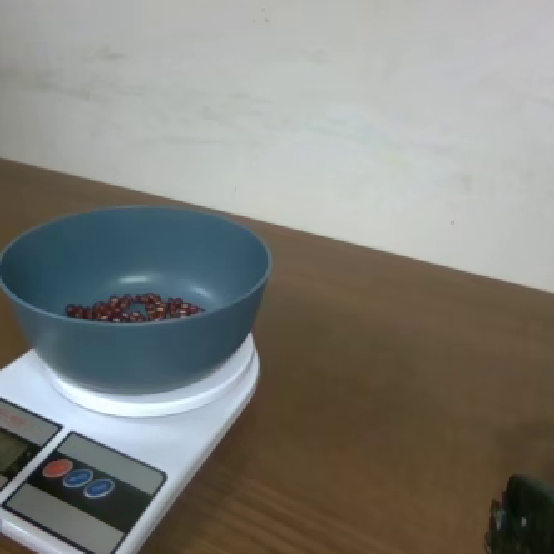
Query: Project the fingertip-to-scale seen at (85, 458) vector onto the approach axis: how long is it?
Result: 16.3 centimetres
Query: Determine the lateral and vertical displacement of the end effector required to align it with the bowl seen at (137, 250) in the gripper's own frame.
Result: 8.5 centimetres to the left and 6.7 centimetres down
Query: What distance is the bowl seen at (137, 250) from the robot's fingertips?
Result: 33.7 centimetres
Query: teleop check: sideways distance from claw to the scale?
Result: 9.0 centimetres to the left
